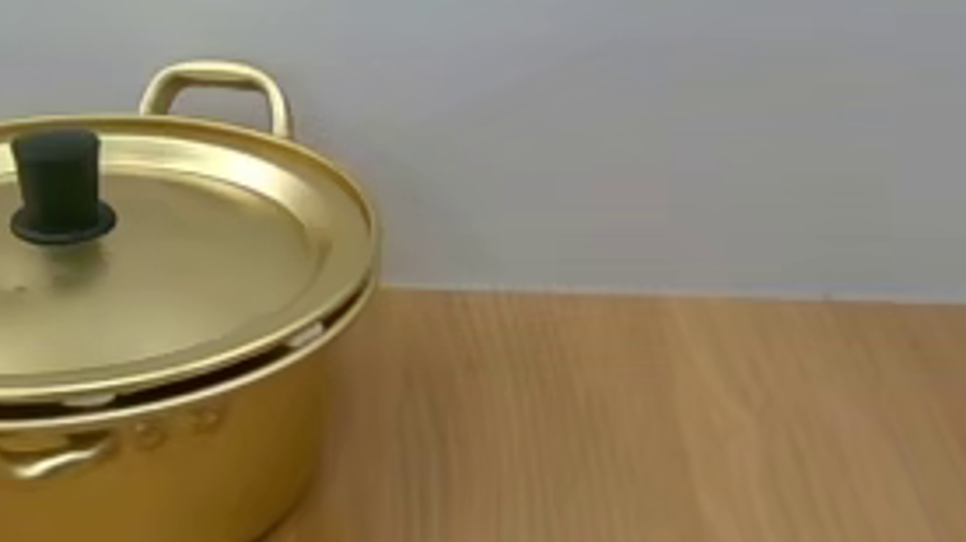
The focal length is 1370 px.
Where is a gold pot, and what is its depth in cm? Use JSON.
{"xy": [50, 330], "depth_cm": 31.7}
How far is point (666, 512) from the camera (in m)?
0.385
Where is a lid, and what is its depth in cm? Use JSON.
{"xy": [43, 260], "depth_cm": 34.5}
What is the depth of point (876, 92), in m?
0.467
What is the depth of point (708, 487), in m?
0.396
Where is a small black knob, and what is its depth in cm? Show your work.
Location: (61, 162)
Edges: (63, 131), (63, 243)
Apparent size = 243 − 131 = 112 px
Real size ≈ 2.9 cm
Distance = focal length × real size ÷ apparent size = 1370 × 2.9 ÷ 112 = 35.5 cm
